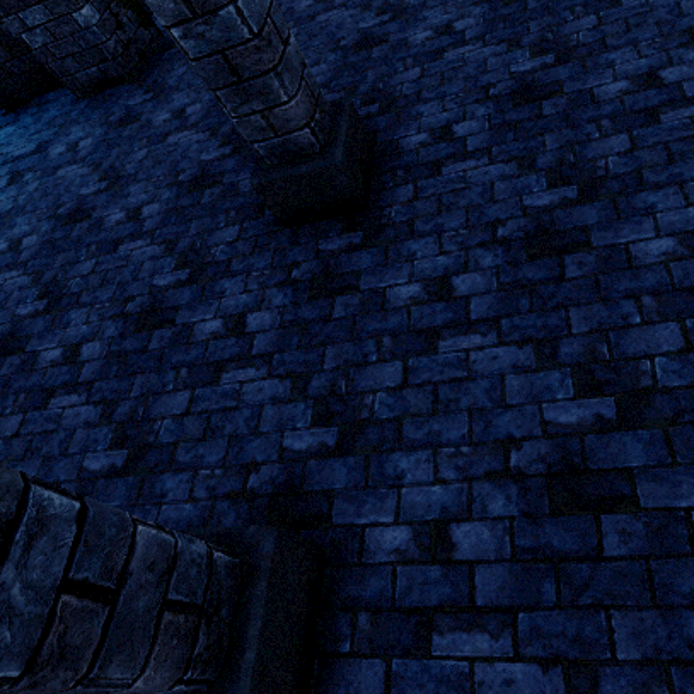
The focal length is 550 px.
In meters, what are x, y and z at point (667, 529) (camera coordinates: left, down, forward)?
(-1.35, 0.77, 2.16)

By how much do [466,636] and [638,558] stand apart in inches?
31.6

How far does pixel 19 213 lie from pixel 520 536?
6.23 meters

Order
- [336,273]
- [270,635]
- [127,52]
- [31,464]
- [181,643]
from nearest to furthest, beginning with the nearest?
[181,643] → [270,635] → [336,273] → [31,464] → [127,52]

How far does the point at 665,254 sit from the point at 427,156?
1958mm

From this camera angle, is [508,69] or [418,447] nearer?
[418,447]

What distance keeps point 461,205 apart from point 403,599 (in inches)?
96.4

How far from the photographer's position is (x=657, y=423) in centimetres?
238

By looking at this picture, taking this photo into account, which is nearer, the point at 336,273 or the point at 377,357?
the point at 377,357

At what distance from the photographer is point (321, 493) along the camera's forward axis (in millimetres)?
3001

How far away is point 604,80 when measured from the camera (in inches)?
144

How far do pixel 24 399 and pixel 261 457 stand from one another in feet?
7.60

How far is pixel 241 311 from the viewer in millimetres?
4036

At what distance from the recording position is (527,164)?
3558 millimetres

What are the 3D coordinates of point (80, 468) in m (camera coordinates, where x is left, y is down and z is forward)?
(1.70, 0.78, 3.91)

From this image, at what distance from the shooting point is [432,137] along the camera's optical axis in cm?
414

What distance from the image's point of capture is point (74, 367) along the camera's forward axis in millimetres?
4516

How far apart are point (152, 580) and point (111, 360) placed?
2715mm

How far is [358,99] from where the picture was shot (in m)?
4.83

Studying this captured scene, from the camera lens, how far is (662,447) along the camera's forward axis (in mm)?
2320

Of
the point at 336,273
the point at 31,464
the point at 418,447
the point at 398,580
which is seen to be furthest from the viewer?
the point at 31,464

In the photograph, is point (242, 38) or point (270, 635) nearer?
point (270, 635)

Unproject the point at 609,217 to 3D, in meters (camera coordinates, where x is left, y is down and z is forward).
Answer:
(-1.58, -0.78, 3.05)
